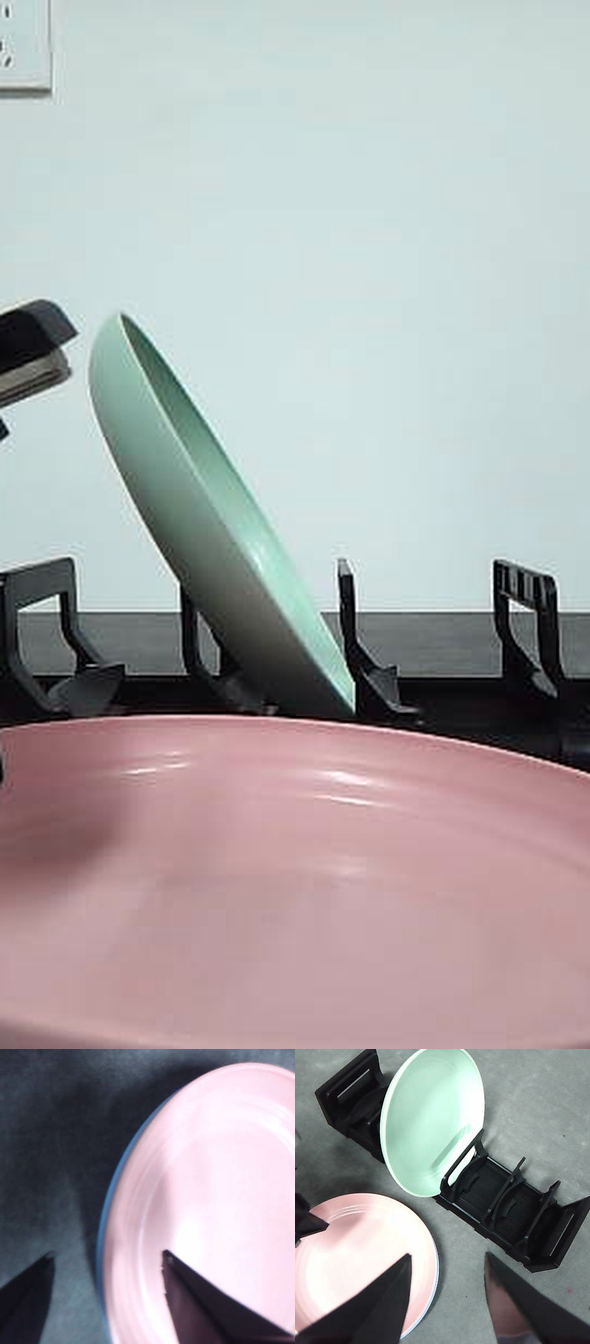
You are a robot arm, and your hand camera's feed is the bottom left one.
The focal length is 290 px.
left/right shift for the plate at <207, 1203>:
Right: 5.8 cm
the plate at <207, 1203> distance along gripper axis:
5.6 cm
